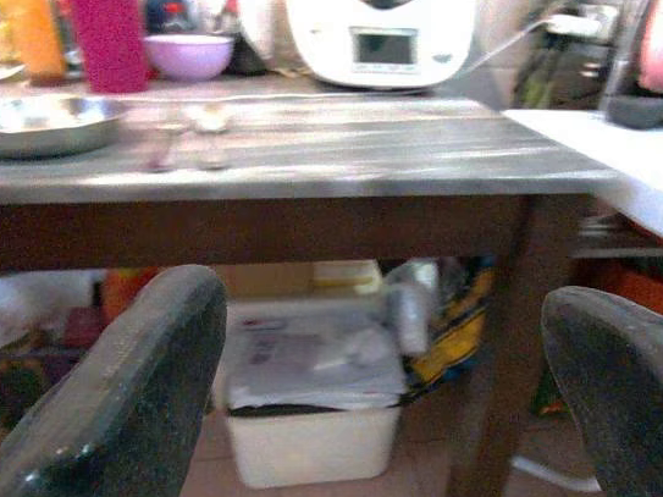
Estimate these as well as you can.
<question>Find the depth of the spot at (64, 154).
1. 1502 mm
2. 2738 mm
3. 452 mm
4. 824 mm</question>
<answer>3</answer>
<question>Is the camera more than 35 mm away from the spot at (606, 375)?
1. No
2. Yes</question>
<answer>2</answer>
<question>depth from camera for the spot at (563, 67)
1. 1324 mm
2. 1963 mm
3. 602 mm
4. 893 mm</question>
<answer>4</answer>
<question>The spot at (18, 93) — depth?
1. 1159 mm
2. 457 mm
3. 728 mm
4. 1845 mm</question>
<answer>3</answer>
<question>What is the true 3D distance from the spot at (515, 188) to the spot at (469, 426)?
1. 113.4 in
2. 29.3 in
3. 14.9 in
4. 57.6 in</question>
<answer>3</answer>
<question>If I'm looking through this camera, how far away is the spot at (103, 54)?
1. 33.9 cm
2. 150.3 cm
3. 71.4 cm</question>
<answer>3</answer>
